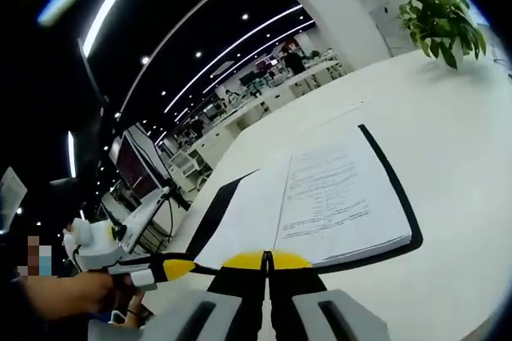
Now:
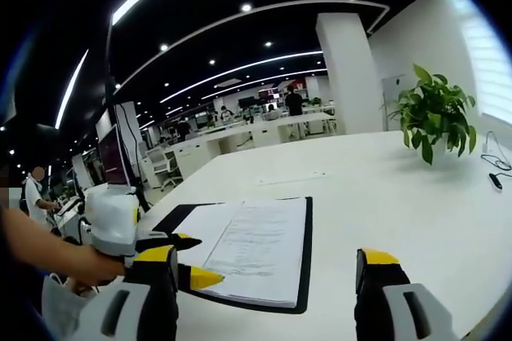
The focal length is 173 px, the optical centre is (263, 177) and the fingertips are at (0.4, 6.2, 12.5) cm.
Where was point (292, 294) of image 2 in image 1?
[403, 225]
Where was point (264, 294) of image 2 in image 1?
[370, 241]
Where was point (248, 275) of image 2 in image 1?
[338, 224]
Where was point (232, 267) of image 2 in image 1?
[314, 223]
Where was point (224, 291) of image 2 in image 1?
[320, 256]
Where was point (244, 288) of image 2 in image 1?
[341, 241]
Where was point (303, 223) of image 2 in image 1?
[370, 148]
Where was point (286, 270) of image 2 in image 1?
[381, 200]
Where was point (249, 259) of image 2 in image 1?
[330, 206]
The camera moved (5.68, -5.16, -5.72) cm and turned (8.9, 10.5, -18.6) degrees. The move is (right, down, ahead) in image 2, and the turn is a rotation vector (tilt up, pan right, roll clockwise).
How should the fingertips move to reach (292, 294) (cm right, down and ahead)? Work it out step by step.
In image 1: (403, 225)
Lens distortion: too large to triangulate
Estimated depth ≈ 20.4 cm
Right of the camera ≈ 4.2 cm
Down from the camera ≈ 16.9 cm
From the fingertips = (right, down, depth) - fingertips = (4.2, 16.9, 20.4) - (0.4, 6.2, 12.5) = (3.8, 10.7, 7.9) cm
Would the fingertips close on that exact spot? no
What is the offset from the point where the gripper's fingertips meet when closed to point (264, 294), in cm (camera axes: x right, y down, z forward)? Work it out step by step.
In image 1: (370, 241)
Lens distortion: too large to triangulate
Estimated depth ≈ 21.3 cm
Right of the camera ≈ 0.3 cm
Down from the camera ≈ 17.4 cm
From the fingertips = (right, down, depth) - fingertips = (0.3, 17.4, 21.3) - (0.4, 6.2, 12.5) = (-0.1, 11.2, 8.8) cm
Would the fingertips close on that exact spot? no
